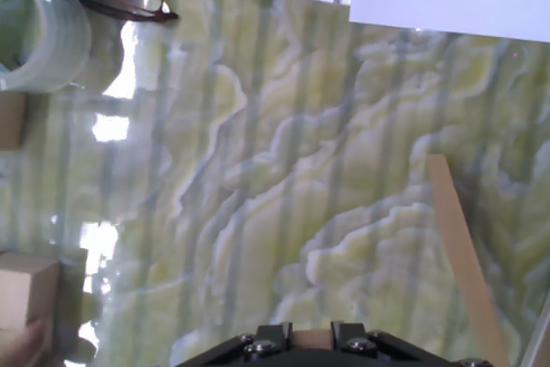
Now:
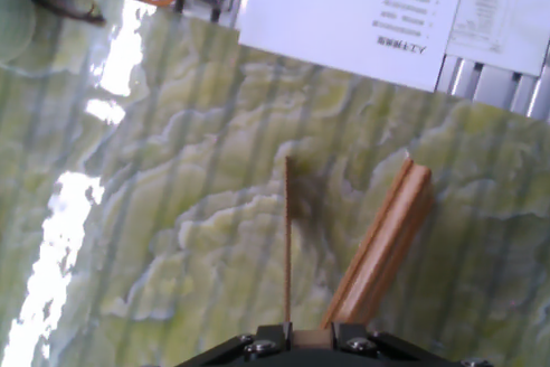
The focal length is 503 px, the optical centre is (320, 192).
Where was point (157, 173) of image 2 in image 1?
[270, 198]
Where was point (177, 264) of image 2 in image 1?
[309, 304]
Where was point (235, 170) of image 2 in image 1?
[364, 180]
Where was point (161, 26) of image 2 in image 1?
[250, 13]
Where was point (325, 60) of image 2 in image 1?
[461, 28]
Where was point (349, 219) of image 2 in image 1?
[512, 219]
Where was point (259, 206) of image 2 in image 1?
[399, 219]
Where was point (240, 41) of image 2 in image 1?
[351, 19]
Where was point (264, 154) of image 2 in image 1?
[397, 156]
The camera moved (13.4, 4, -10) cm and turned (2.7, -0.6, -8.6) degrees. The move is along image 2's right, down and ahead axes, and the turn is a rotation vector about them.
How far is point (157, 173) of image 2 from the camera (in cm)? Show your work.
Same point in image 1: (270, 198)
Lens distortion: small
Corrected for the turn = (270, 198) rotated by (-2.7, 0.6, 8.6) degrees = (273, 214)
Shift in x = 273 − 157 = 116 px
Pixels from centre = 273 − 320 = -47 px
Depth = (focal length × move right − pixels from centre × move ahead) ÷ shift = (503 × 13.4 − (-47) × (-10)) ÷ 116 = (6740.2 − 470) ÷ 116 = 6270.2 ÷ 116 = 54.1 cm
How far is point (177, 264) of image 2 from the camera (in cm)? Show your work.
Same point in image 1: (309, 304)
Lens distortion: small
Corrected for the turn = (309, 304) rotated by (-2.7, 0.6, 8.6) degrees = (296, 326)
Shift in x = 296 − 177 = 119 px
Pixels from centre = 296 − 320 = -24 px
Depth = (focal length × move right − pixels from centre × move ahead) ÷ shift = (503 × 13.4 − (-24) × (-10)) ÷ 119 = (6740.2 − 240) ÷ 119 = 6500.2 ÷ 119 = 54.6 cm
